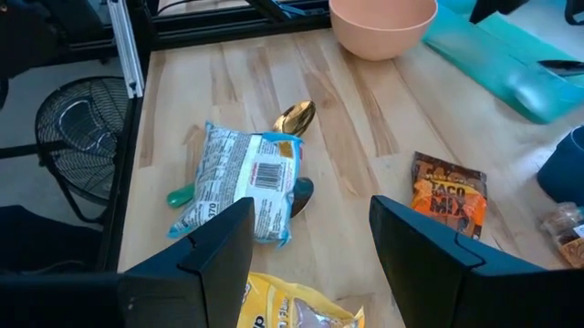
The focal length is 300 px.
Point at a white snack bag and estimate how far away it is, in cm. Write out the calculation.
Position in the image: (248, 168)
Edge pixels: (195, 180), (292, 194)
Span in pixels = √((292 − 195)² + (194 − 180)²) = 98 px
Actual span ≈ 9.3 cm
Distance = focal length × actual span / span in pixels = 300 × 9.3 / 98 = 28.5 cm
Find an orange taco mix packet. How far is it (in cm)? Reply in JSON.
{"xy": [449, 200], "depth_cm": 28.8}
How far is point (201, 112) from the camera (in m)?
0.399
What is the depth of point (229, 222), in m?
0.082
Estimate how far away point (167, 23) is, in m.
0.498
